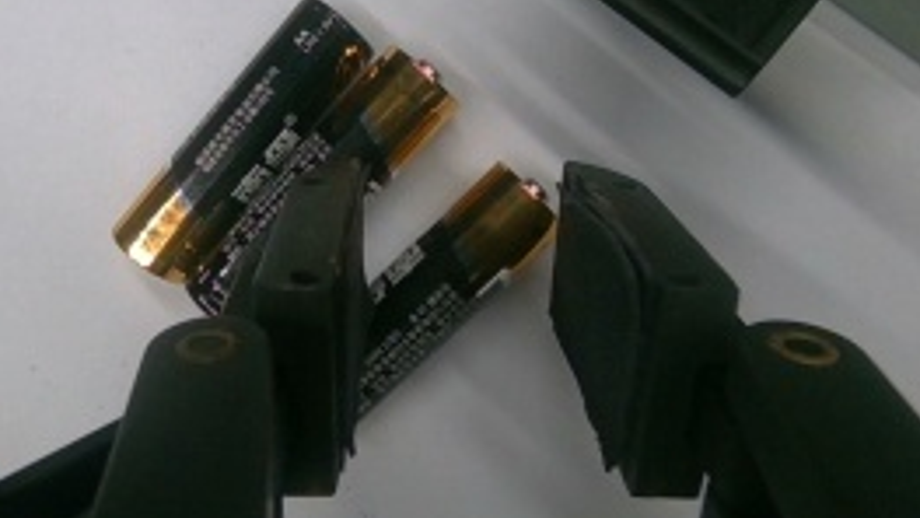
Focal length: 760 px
The camera is separated from the battery located at column 306, row 64 by 11cm.
At its longest, the battery located at column 306, row 64 measures roughly 5cm.
